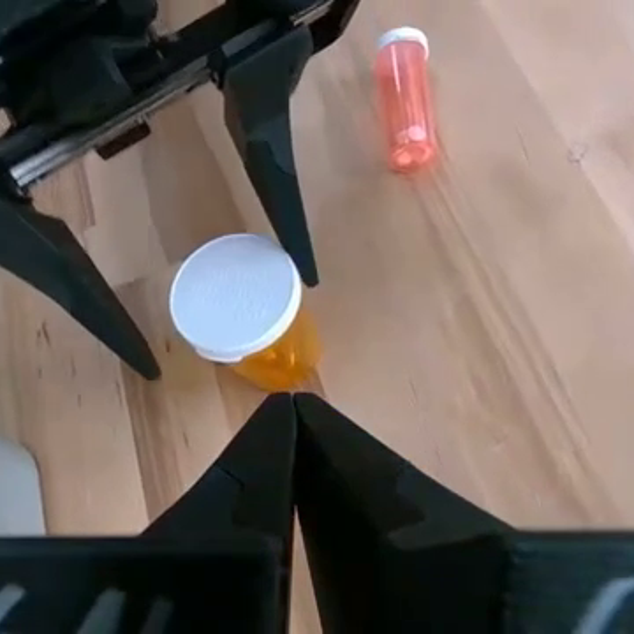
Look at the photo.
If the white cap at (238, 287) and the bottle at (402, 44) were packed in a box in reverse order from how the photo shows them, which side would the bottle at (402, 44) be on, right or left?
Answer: Left.
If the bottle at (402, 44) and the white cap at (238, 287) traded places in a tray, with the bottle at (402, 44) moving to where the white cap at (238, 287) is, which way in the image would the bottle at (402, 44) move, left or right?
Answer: Left.
